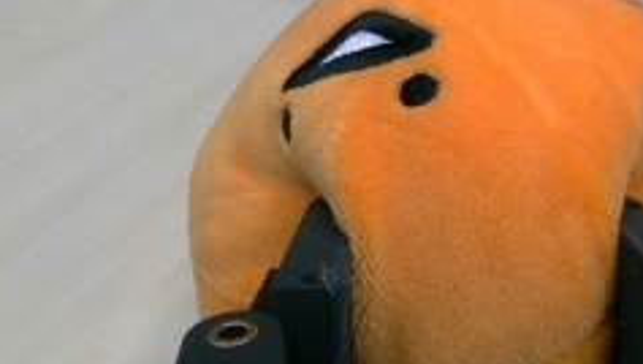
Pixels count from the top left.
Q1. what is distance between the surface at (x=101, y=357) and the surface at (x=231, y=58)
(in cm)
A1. 14.9 cm

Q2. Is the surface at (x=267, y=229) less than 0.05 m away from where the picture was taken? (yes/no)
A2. no

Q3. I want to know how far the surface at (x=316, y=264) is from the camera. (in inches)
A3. 3.1 in

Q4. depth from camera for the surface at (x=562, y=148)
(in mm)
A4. 80 mm

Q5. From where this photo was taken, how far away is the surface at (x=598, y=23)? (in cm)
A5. 9.0 cm

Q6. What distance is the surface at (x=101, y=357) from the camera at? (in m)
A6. 0.200 m

